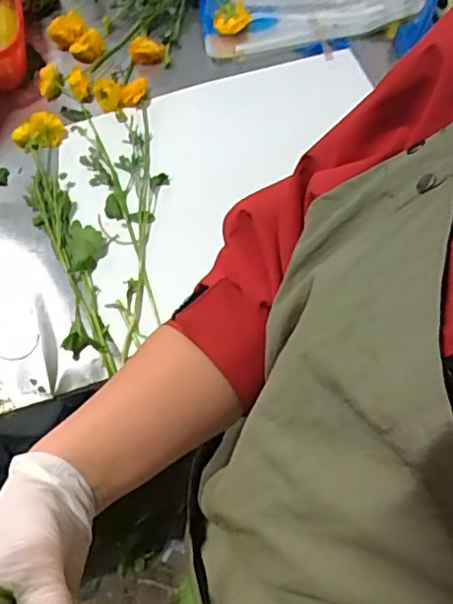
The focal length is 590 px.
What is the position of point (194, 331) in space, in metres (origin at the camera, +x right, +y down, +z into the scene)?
(-0.022, 0.020, 0.399)

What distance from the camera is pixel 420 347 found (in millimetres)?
202

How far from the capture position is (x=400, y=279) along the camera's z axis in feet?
0.75

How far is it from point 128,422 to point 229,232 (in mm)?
146

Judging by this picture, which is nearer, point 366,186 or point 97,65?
point 366,186

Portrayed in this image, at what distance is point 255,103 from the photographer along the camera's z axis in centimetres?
95.5

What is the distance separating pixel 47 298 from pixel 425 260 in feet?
2.05

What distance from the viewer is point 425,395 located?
0.638ft

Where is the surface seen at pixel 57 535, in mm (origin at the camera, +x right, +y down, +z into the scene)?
(-87, 120, 300)

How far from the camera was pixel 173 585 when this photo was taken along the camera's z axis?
4.383 ft

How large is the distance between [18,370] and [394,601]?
59.9 centimetres

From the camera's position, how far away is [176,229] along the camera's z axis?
40.37 inches

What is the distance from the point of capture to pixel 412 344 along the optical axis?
206 millimetres

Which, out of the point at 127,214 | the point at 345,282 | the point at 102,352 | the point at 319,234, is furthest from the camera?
the point at 127,214

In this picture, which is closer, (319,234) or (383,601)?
(383,601)

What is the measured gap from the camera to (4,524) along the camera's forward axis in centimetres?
30.6

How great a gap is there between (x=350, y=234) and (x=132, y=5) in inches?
32.45

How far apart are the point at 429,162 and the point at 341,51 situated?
2.510ft

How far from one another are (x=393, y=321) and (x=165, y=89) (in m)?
0.76

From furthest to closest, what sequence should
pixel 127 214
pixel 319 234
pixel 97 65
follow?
1. pixel 97 65
2. pixel 127 214
3. pixel 319 234

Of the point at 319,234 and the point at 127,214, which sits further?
the point at 127,214

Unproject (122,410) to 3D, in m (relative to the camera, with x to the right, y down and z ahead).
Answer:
(-0.065, 0.067, 0.367)

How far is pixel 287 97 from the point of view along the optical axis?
3.163 ft
